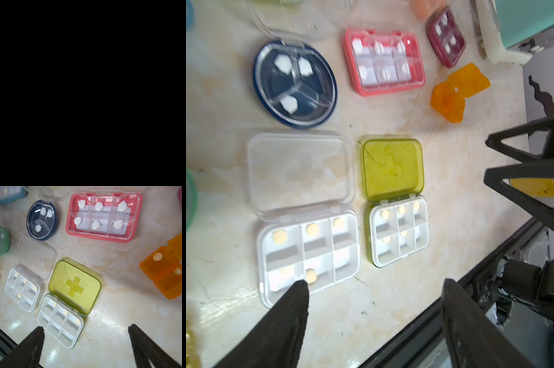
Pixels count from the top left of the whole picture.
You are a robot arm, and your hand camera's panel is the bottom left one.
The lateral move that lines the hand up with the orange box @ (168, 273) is 108 mm to the right.
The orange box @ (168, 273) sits 137 mm from the camera.
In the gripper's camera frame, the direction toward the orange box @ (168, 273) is up.
